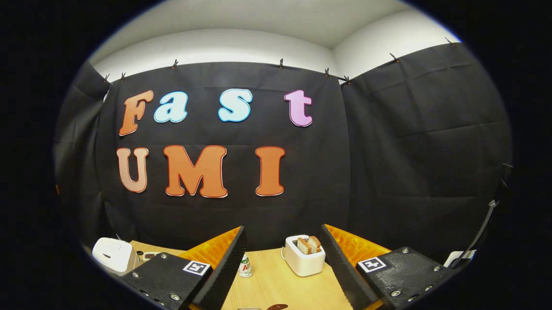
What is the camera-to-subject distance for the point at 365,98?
0.92m

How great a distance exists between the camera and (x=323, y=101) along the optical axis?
992 mm

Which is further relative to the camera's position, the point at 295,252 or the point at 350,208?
the point at 350,208

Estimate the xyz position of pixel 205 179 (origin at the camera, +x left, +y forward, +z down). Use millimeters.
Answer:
(377, 761, 145)

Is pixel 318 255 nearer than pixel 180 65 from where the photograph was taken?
Yes

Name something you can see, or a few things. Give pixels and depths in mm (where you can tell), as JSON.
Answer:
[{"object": "white chopstick holder", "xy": [303, 263], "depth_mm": 434}, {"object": "tabletop", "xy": [279, 286]}, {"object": "white rice cooker", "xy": [111, 253]}]

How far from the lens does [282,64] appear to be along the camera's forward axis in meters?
0.92

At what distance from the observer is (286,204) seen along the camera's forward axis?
0.87m

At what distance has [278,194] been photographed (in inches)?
33.84

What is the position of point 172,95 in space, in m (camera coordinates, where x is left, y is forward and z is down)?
(0.635, 0.728, -0.420)

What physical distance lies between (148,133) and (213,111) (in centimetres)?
43.9

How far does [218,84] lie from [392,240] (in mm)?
1456

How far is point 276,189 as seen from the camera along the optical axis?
0.86 meters

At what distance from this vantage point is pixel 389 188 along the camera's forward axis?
683 mm

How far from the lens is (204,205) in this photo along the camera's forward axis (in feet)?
2.46

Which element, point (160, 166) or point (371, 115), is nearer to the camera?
point (160, 166)

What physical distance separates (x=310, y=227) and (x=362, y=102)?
41.64 inches

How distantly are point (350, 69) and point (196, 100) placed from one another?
4.953 feet
